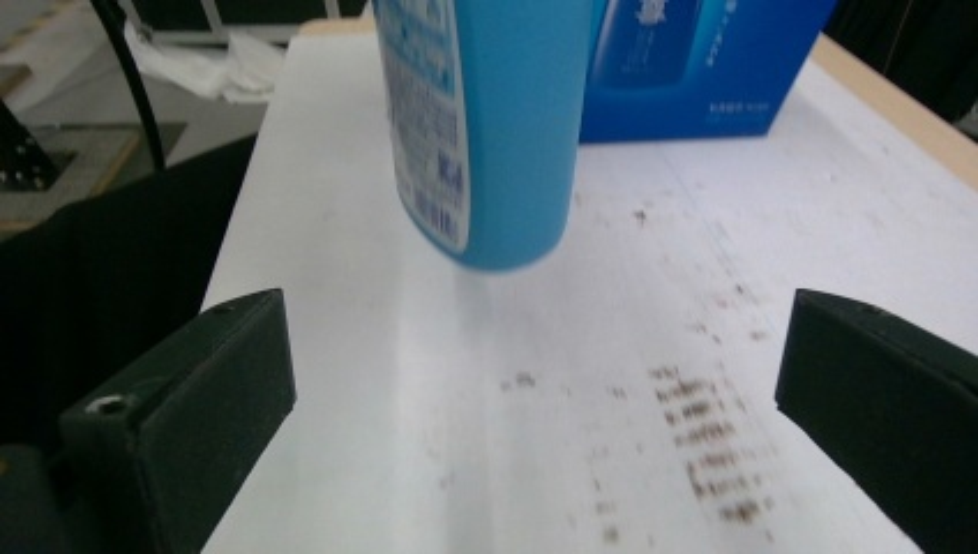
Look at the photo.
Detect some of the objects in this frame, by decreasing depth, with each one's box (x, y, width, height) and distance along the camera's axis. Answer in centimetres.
blue box: [581, 0, 254, 143]; 33.4 cm
blue plastic bottle: [374, 0, 219, 270]; 13.4 cm

